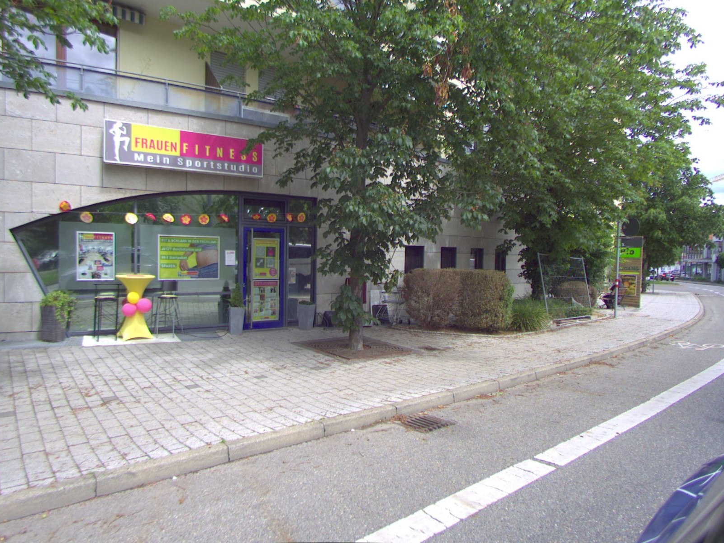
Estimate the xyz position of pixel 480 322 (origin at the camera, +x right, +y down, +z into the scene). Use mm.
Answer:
(2679, 1108, 10443)

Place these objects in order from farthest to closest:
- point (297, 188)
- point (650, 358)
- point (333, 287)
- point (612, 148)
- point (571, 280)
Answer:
point (571, 280) > point (612, 148) > point (333, 287) > point (297, 188) > point (650, 358)

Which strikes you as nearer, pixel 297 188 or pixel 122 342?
pixel 122 342

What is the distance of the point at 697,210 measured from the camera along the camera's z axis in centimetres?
2945

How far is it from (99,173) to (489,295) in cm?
837

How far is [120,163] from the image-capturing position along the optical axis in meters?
8.00

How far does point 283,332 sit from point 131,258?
331 cm

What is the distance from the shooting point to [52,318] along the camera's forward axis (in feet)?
23.9

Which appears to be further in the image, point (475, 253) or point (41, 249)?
point (475, 253)

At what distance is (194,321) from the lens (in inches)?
366

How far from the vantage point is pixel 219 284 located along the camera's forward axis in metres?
9.28

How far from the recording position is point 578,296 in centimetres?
1694

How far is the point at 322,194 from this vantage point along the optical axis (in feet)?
34.0

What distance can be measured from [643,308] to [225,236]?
667 inches

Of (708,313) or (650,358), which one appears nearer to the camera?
(650,358)

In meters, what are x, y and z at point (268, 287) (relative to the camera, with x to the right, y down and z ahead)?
(-2.09, 0.34, 9.90)

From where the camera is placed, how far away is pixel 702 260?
82878 mm

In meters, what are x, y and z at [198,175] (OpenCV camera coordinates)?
(-3.27, -1.84, 8.77)

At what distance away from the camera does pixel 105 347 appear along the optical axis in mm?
7073

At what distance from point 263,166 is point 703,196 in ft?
102

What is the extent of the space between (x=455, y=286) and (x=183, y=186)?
6.18m

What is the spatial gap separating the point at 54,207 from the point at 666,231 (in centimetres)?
3339

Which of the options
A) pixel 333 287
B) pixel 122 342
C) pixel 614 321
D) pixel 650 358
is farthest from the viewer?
pixel 614 321
